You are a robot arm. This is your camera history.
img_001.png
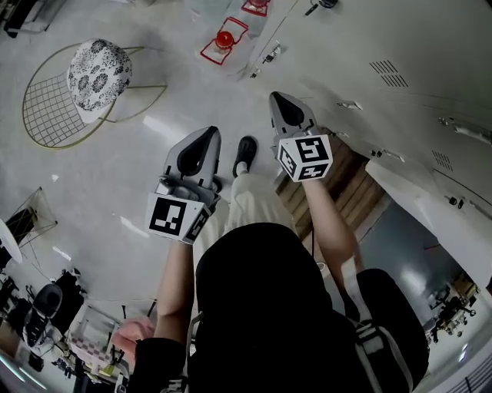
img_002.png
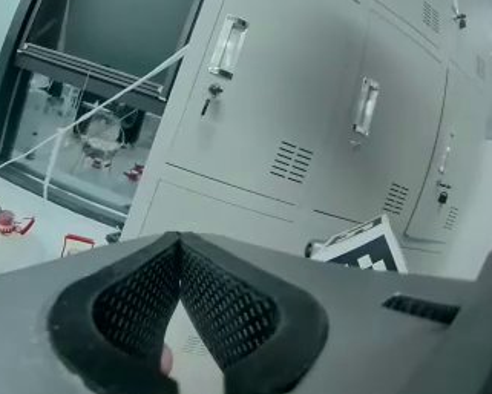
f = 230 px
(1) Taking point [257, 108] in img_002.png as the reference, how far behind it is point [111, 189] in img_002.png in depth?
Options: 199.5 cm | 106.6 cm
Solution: 106.6 cm
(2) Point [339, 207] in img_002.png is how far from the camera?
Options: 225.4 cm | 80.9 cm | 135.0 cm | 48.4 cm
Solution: 48.4 cm
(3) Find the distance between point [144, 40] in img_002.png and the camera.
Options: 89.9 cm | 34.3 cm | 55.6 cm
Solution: 89.9 cm
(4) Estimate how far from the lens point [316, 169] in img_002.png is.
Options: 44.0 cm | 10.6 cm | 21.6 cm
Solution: 44.0 cm
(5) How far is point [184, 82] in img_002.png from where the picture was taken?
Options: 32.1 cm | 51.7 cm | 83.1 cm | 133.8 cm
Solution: 32.1 cm
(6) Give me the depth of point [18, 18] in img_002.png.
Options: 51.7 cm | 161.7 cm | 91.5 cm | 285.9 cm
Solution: 51.7 cm
